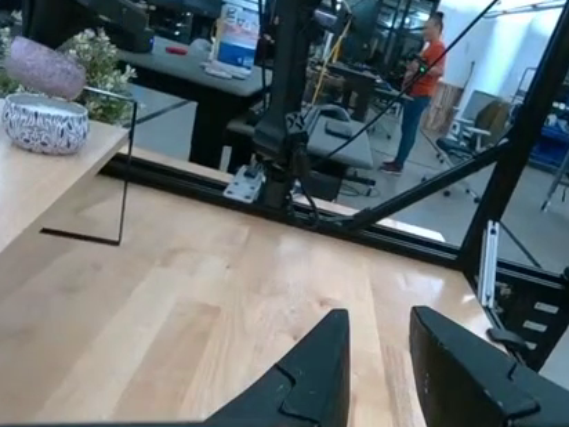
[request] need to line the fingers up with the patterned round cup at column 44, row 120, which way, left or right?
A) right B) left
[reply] B
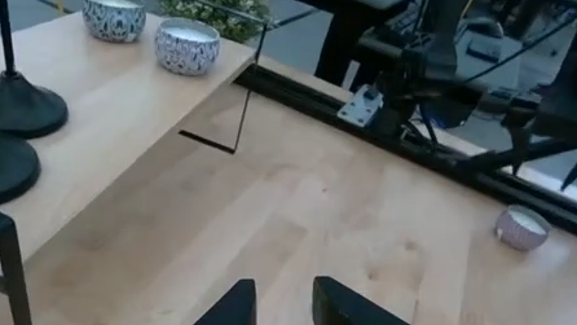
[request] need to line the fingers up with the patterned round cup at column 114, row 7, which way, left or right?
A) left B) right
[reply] A
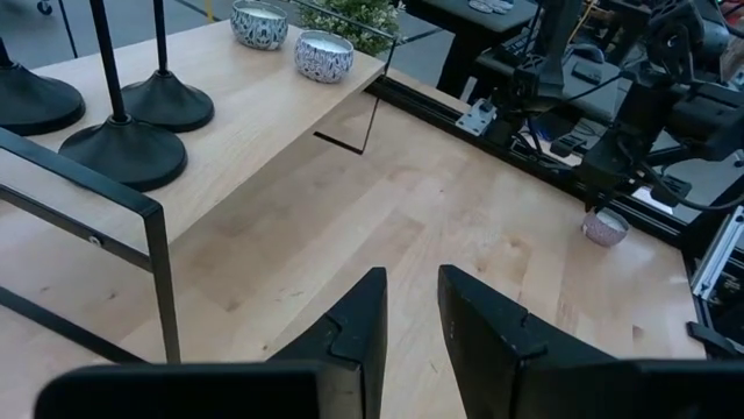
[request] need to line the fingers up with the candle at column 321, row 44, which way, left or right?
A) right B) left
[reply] B
